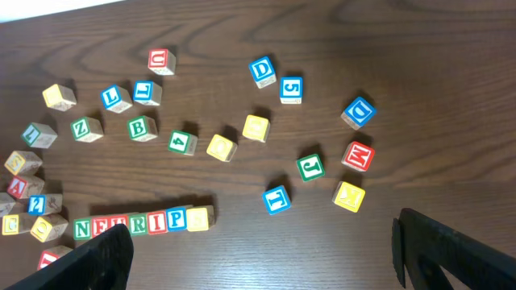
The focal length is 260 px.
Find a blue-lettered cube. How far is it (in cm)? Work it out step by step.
Location: (359, 113)
Opposite edges: (349, 104), (367, 122)
Span in pixels = √((367 − 349)² + (122 − 104)²) = 25 px
True span ≈ 3.2 cm
Depth = focal length × true span / span in pixels = 260 × 3.2 / 25 = 33.3 cm
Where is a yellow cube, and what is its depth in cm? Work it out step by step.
Location: (348, 196)
Opposite edges: (335, 191), (361, 202)
Span in pixels = √((361 − 335)² + (202 − 191)²) = 28 px
True span ≈ 3.5 cm
Depth = focal length × true span / span in pixels = 260 × 3.5 / 28 = 32.5 cm
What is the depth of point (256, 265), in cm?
37.0
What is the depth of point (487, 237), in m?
0.327
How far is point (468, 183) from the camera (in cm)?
33.8
